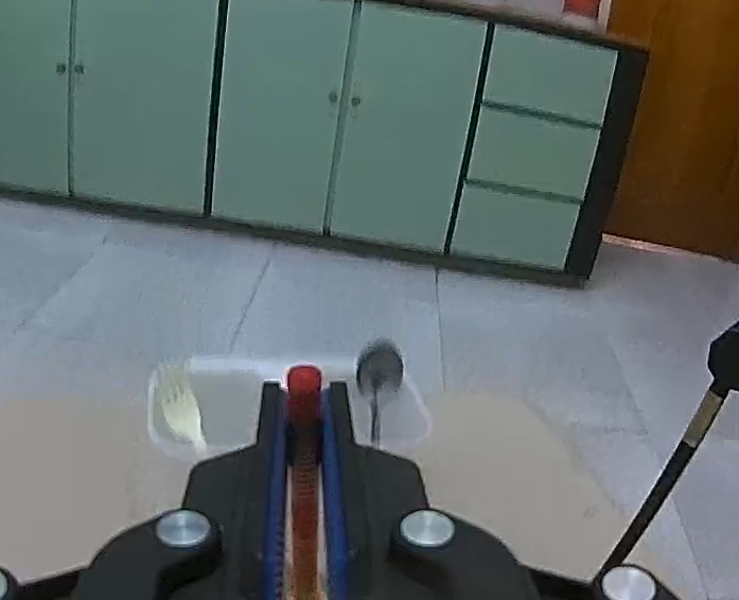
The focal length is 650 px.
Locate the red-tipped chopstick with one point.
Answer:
[301, 570]

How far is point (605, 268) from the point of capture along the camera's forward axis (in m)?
2.182

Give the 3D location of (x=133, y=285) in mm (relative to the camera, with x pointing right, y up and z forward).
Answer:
(-604, 32, 1599)

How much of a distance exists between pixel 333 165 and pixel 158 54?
59.7 cm

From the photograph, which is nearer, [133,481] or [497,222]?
[133,481]

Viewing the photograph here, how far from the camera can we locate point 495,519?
1.461ft

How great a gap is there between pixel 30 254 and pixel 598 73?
5.458 feet

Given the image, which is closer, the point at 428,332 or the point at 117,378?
the point at 117,378

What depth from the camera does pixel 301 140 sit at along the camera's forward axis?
179.2cm

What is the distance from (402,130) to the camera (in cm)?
176.3

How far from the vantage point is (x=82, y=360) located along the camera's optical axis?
1295 millimetres

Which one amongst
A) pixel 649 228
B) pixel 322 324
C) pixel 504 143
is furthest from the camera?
pixel 649 228

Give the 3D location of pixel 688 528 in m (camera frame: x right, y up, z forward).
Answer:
(0.650, -0.467, 1.150)

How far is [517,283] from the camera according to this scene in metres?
1.971

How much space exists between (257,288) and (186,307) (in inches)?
8.62

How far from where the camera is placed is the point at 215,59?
1685 mm

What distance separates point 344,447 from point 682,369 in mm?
1814

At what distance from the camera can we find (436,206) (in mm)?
1866
